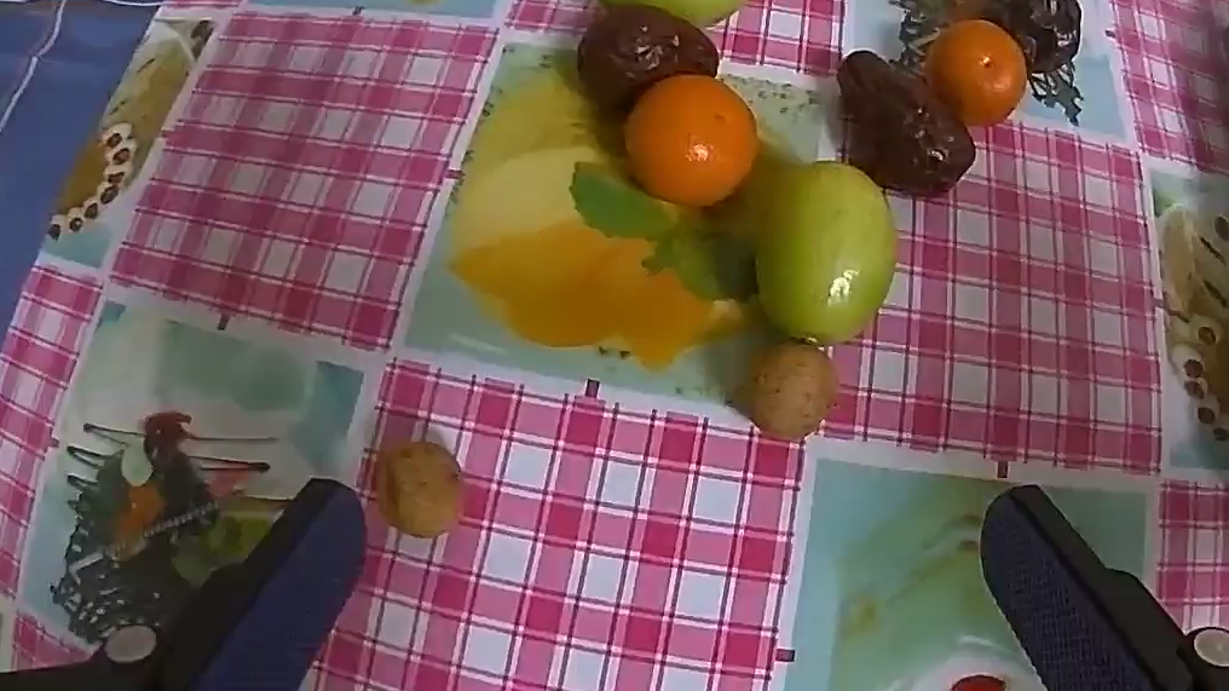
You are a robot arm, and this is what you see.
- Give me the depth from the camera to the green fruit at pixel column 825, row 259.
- About 7.3 inches from the camera.
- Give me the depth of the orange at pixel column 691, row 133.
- About 8.0 inches from the camera.
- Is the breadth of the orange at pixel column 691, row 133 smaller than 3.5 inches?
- Yes.
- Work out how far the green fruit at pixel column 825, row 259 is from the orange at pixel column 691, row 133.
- They're about 2.0 inches apart.
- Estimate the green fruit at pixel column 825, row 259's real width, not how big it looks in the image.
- Close to 1.4 inches.
